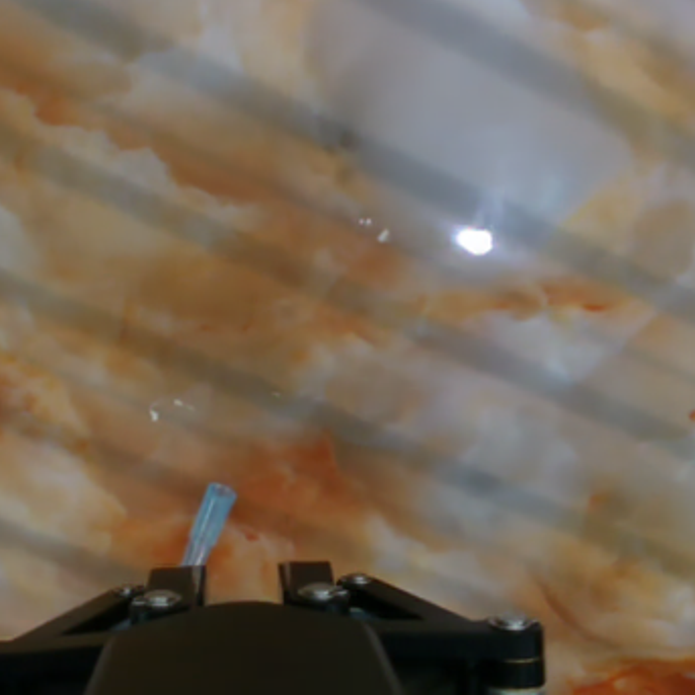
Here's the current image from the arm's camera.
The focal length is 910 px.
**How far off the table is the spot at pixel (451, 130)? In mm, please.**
It's 0 mm up.

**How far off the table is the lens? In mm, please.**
It's 265 mm up.

